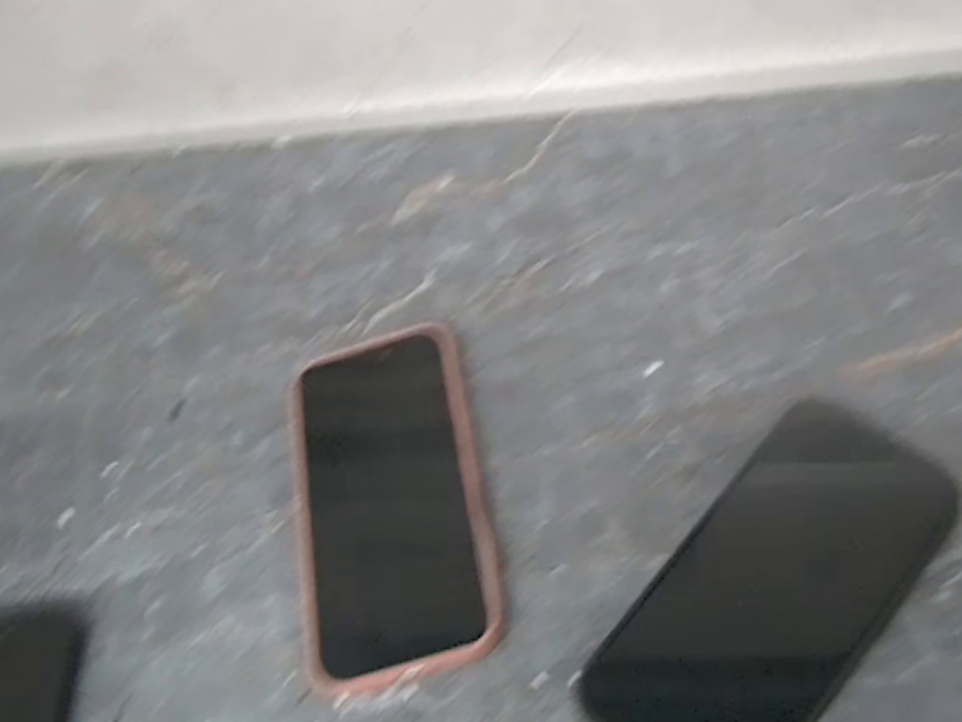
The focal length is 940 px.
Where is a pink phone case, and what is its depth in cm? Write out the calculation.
Location: (393, 512)
Endpoints: (300, 525), (484, 494)
Size in pixels = √((484 - 300)² + (525 - 494)²) = 187 px
Physical size ≈ 7.8 cm
Depth = focal length · physical size / size in pixels = 940 · 7.8 / 187 = 39.2 cm
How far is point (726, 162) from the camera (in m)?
0.46
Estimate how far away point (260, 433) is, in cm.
42.5
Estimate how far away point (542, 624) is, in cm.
35.8
